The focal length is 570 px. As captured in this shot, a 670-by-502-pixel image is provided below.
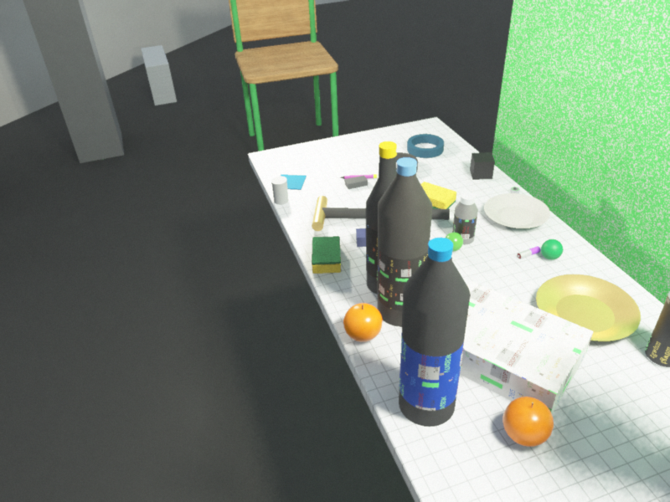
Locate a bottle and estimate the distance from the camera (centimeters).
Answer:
(466,217), 117.7 centimeters

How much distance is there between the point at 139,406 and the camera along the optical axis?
1713 millimetres

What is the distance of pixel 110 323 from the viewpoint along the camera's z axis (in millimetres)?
2004

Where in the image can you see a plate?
(590,305)

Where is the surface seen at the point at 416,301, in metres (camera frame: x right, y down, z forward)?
(0.104, 0.065, 0.731)

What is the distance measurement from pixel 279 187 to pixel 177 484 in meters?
0.830

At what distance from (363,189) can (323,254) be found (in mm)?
313

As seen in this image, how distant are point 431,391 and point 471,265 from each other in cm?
41.3

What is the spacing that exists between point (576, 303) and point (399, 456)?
466 millimetres

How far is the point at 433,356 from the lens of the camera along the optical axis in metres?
0.768

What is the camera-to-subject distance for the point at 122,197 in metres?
2.684

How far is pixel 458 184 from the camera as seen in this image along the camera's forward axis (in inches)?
55.72

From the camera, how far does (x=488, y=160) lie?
140.5cm

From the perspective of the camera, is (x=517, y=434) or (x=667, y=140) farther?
(x=667, y=140)

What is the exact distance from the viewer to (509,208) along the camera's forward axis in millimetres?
1313

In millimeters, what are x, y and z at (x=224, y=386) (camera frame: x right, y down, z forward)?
(-342, 416, 1761)

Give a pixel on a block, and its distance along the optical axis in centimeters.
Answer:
(356, 181), 141.2 centimeters

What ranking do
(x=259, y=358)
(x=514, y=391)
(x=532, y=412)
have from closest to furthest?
(x=532, y=412), (x=514, y=391), (x=259, y=358)

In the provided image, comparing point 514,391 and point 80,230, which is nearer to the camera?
point 514,391

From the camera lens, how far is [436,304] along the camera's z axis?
720 mm
